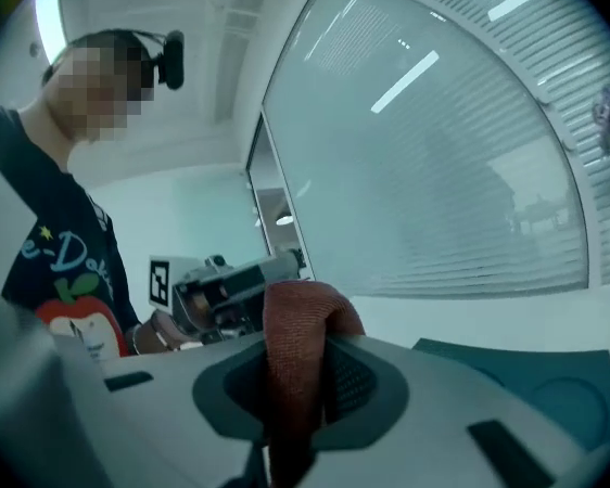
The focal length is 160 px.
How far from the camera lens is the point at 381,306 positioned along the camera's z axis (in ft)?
1.635

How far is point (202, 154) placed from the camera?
71.19 inches

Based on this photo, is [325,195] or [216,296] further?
[325,195]

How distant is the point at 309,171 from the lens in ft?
2.609

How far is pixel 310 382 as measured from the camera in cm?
7.3

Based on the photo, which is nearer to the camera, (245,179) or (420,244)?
(420,244)

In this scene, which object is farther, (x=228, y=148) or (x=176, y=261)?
(x=228, y=148)

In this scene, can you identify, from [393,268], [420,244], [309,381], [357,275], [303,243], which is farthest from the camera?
[303,243]

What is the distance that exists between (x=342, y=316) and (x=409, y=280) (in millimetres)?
490

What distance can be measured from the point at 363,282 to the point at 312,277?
40.8 cm

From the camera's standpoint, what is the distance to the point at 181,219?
5.047 ft

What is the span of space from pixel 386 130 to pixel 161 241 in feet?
6.764

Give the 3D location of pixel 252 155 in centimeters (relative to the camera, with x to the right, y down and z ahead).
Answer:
(-60.4, -102.1, 170.8)

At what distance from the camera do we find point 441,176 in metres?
0.322

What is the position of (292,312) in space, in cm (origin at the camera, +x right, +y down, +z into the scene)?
(-0.6, 3.2, 7.3)

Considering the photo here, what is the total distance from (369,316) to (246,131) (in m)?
1.964

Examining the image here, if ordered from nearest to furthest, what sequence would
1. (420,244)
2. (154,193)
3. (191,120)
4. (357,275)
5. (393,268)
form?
(420,244), (393,268), (357,275), (154,193), (191,120)

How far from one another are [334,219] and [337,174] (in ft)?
0.645

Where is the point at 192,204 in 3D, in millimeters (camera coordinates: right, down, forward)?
(-1271, -453, 1617)

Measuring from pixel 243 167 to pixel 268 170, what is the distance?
2.238 ft

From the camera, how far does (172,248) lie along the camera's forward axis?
1438 mm

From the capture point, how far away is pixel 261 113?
1159mm

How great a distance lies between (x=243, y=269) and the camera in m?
0.151
